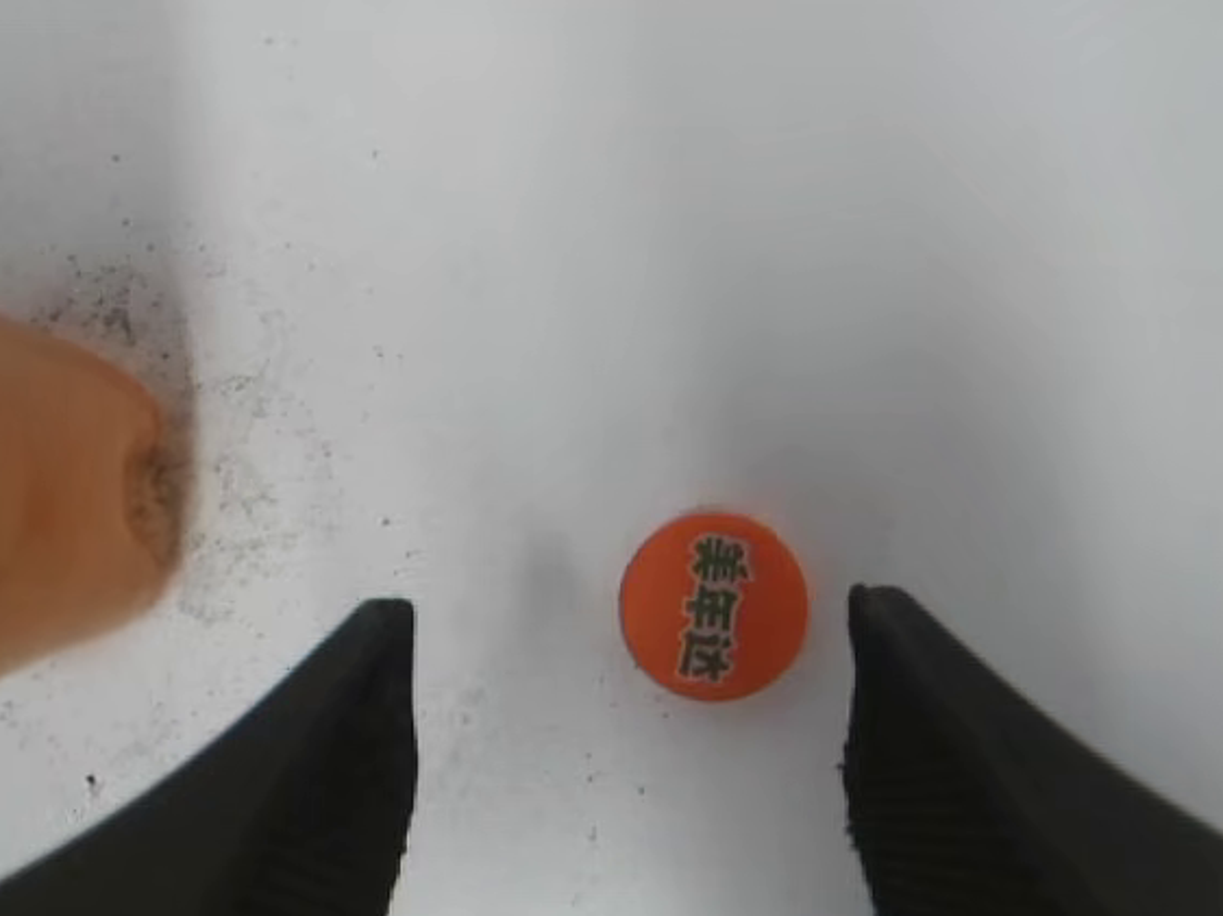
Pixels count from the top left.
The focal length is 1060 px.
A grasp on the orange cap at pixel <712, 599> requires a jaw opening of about 0.03 m.
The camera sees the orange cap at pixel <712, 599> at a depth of 0.16 m.
